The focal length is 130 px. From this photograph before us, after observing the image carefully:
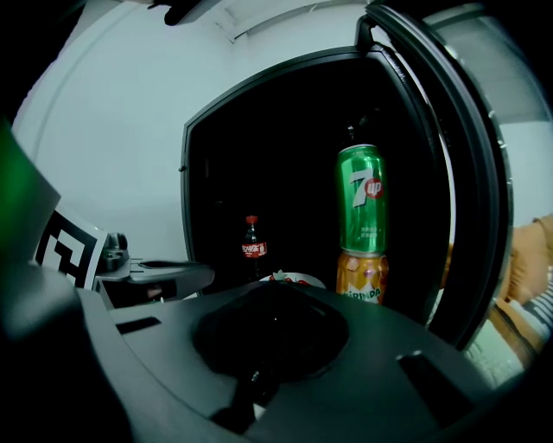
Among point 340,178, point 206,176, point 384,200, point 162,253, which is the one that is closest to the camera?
point 384,200

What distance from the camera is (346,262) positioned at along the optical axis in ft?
0.432

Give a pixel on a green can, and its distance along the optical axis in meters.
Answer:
[361, 198], 0.111 meters

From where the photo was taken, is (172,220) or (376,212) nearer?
(376,212)

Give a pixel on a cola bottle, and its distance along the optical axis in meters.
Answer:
[251,242], 0.285 meters

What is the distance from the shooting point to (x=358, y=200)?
0.114 m

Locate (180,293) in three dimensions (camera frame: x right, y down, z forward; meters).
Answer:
(-0.103, 0.079, 0.109)

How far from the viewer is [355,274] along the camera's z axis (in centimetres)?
11.8

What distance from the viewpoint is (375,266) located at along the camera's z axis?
0.360 feet

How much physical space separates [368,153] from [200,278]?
22.7 centimetres

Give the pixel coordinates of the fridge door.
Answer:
[467, 172]

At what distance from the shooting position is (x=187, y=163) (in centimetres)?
19.8

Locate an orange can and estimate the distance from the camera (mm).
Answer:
[361,277], 114 mm

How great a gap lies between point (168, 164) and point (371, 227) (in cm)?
62.3

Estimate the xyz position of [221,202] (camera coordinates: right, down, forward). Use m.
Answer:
(-0.112, -0.033, 0.251)

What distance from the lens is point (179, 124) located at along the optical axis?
0.406 metres

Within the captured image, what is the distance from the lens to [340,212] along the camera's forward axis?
0.458 ft

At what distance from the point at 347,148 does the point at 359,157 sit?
18mm

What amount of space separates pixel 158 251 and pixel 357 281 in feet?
1.881

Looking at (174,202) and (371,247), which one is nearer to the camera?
(371,247)

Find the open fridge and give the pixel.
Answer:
[184, 198]

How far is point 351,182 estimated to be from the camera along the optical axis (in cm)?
11.7
